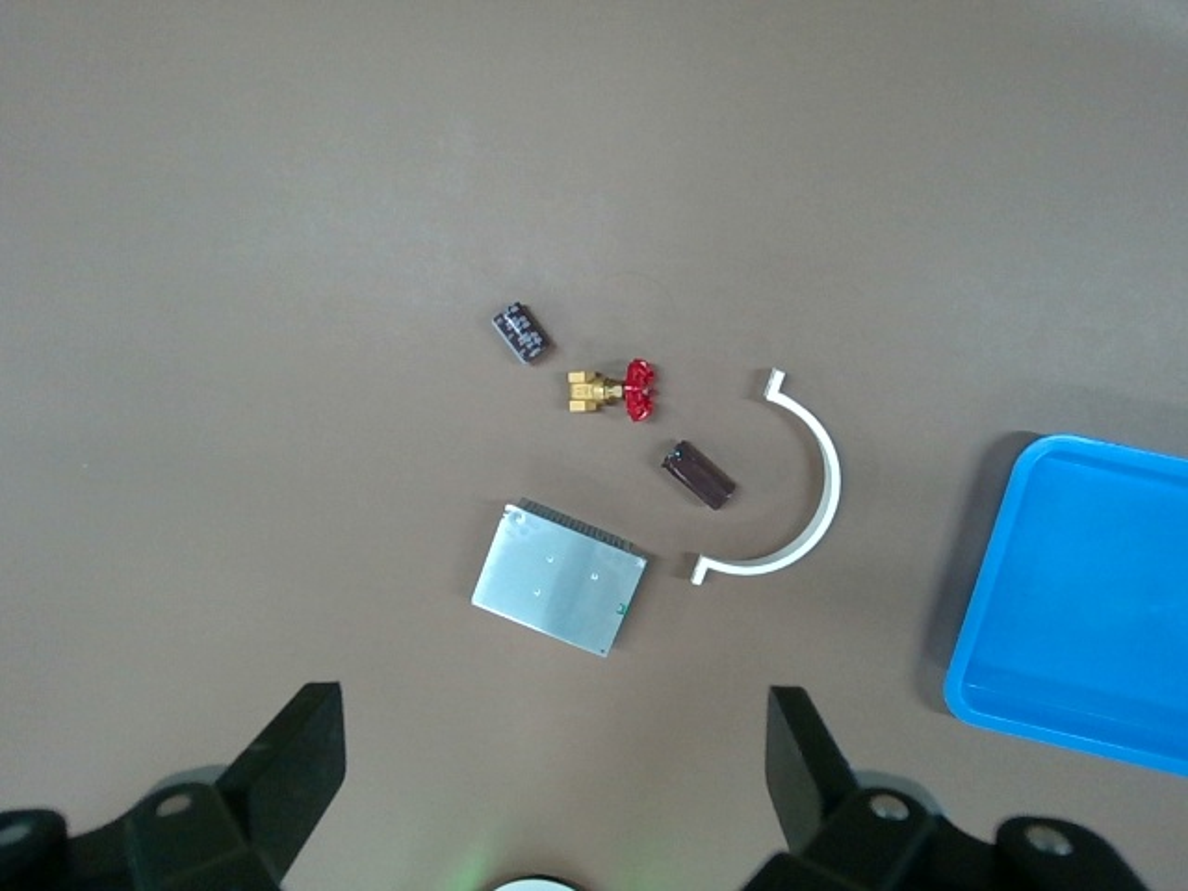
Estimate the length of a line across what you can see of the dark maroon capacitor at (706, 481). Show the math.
Physical span ≈ 6.2 cm
Opposite edges: (672, 451), (727, 499)
Span in pixels = √((727 − 672)² + (499 − 451)²) = 73 px
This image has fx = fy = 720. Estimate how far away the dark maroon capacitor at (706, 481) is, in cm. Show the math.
Depth = focal length × physical span ÷ span in pixels = 720 × 6.2 ÷ 73 = 61.2 cm
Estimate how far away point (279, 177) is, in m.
0.63
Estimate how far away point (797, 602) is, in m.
0.65
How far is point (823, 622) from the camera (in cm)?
65.2
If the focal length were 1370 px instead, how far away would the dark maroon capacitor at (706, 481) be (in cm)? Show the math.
Depth = focal length × physical span ÷ span in pixels = 1370 × 6.2 ÷ 73 = 116.4 cm
